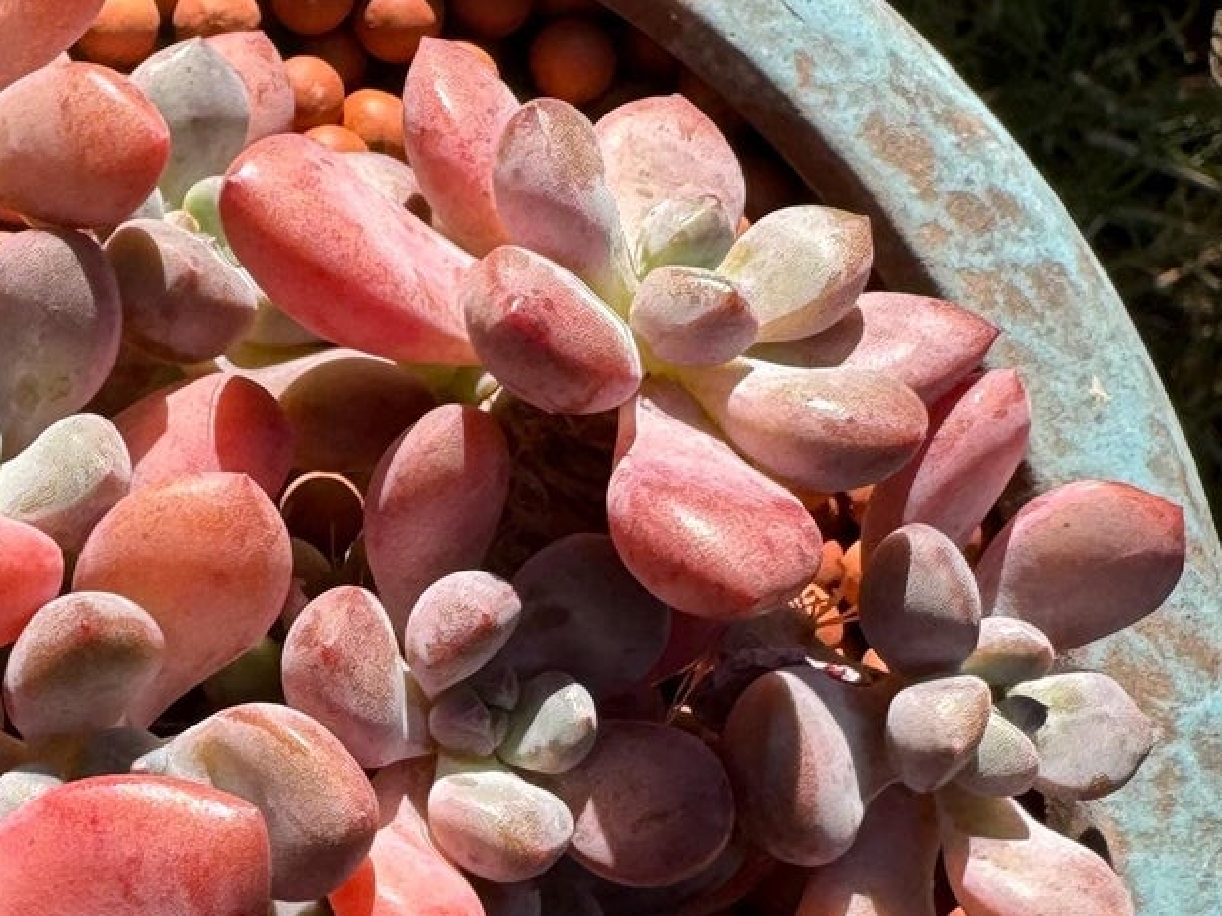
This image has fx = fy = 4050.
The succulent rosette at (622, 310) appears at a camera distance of 28.9 cm.
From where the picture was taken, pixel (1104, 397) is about 32.8 cm away.
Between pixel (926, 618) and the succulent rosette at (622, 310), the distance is 3.1 cm.
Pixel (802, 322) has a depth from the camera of 28.9 cm.
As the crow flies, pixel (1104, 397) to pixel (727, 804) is 6.4 cm.
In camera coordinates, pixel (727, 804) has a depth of 28.9 cm.
